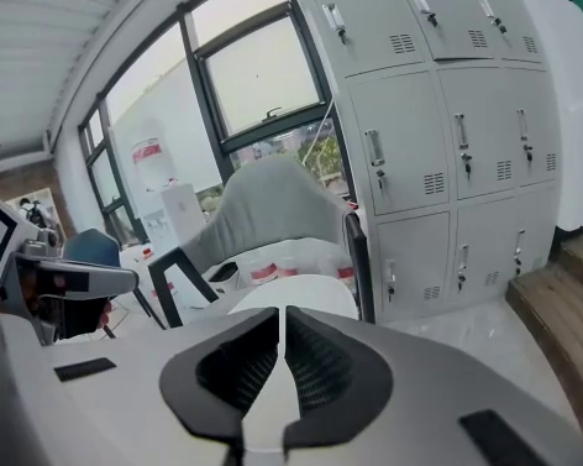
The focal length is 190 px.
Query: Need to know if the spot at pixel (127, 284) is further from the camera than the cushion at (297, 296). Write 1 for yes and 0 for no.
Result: 0
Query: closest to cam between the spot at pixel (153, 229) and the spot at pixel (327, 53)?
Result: The spot at pixel (327, 53)
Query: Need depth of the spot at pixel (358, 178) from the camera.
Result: Roughly 57.7 cm
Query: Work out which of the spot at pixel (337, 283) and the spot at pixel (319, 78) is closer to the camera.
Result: The spot at pixel (337, 283)
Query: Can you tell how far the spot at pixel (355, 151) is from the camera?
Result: Roughly 54.9 cm
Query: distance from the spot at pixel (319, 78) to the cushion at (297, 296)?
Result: Roughly 131.7 cm
